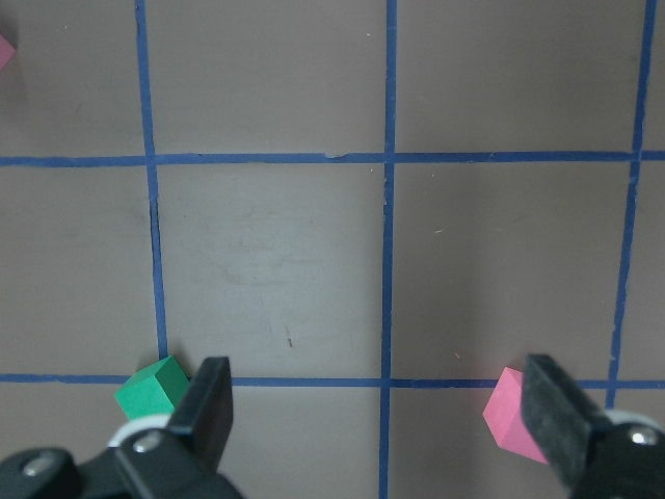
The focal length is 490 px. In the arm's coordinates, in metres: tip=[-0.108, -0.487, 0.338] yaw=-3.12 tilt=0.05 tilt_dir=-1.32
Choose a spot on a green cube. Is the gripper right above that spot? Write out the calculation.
Green cube: pixel (153, 392)
Going straight down, the gripper lands at: (364, 234)
Error right in the picture ≈ -0.208 m
Error up in the picture ≈ -0.149 m
Picture right, in the arm's axes = (cos(yaw), sin(yaw)) = (cos(-3.12), sin(-3.12)) = (-1.000, -0.022)
Picture up, in the arm's axes = (-sin(yaw), cos(yaw)) = (0.022, -1.000)
Move = error right × picture right + error up × picture up = -0.208 × (-1.000, -0.022) + (-0.149) × (0.022, -1.000) = (0.205, 0.154) m
Target = tip + move = (-0.108, -0.487) + (0.205, 0.154) = (0.097, -0.333) m
Length of the move = √(0.205² + 0.154²) = 0.256 m
Lined up (within 0.02 m)? 0.256 ≥ 0.02, so no
